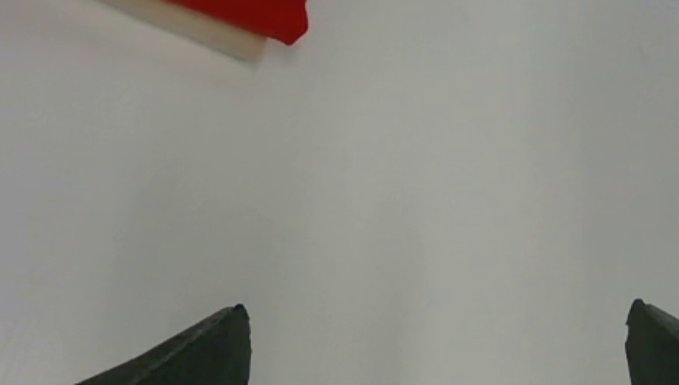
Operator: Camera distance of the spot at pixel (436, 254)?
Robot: 15.4 inches
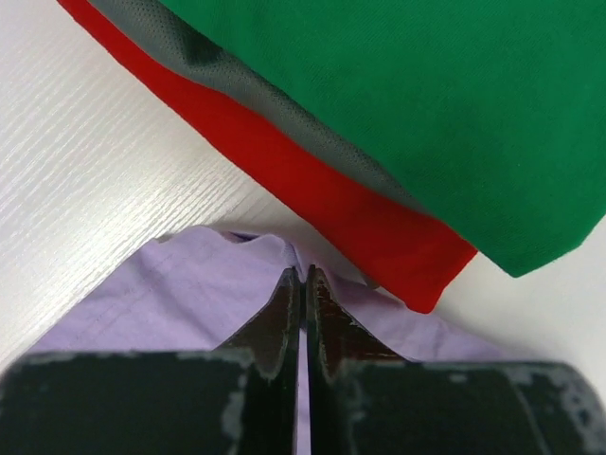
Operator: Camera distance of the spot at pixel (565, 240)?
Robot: 4.5 inches
